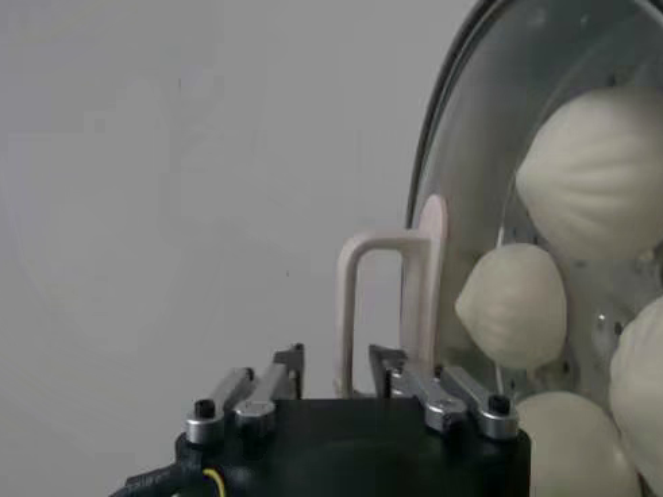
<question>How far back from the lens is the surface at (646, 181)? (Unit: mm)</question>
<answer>~171 mm.</answer>
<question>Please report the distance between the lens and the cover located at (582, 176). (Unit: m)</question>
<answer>~0.182 m.</answer>
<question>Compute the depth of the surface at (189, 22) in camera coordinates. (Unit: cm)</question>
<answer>~50.9 cm.</answer>
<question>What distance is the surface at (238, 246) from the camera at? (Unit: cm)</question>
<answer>~54.9 cm.</answer>
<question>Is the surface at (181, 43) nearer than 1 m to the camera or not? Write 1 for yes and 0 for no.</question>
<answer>1</answer>
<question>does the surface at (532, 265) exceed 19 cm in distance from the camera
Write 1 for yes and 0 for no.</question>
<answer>1</answer>
